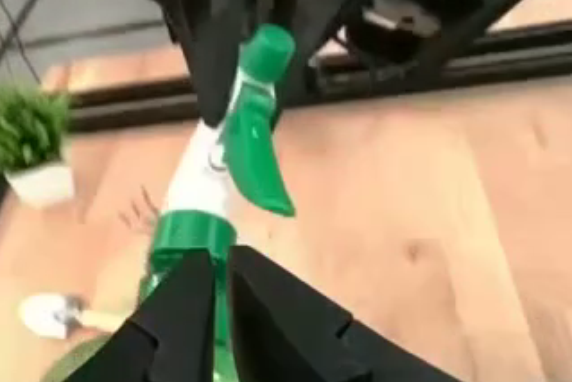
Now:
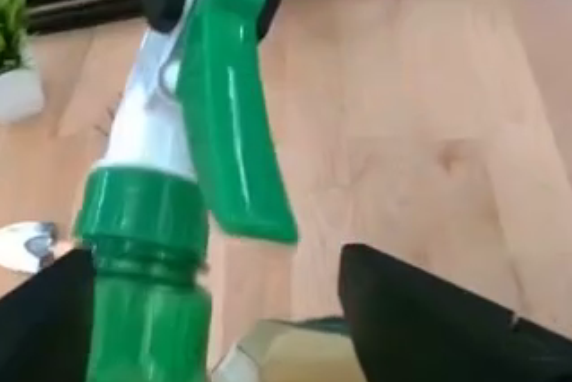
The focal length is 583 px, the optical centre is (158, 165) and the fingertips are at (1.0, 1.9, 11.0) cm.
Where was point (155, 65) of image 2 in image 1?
[206, 147]
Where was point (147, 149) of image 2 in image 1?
[203, 200]
